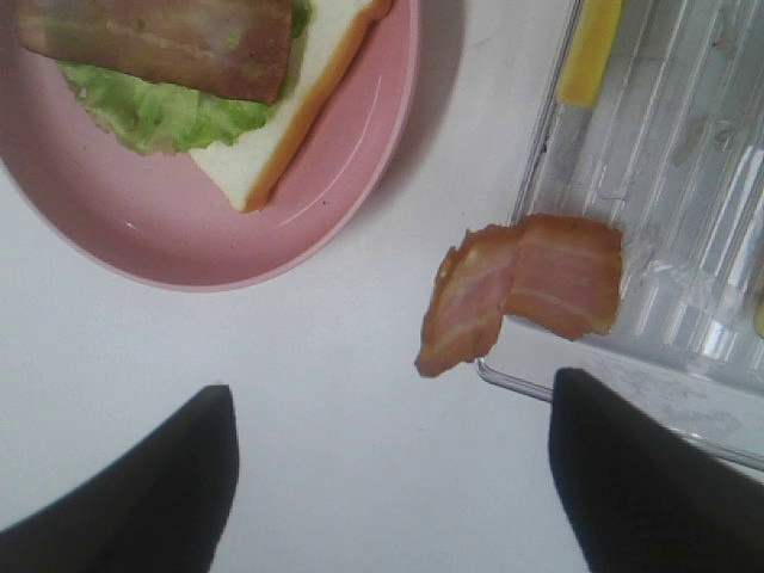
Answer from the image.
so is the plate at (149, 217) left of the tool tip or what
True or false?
True.
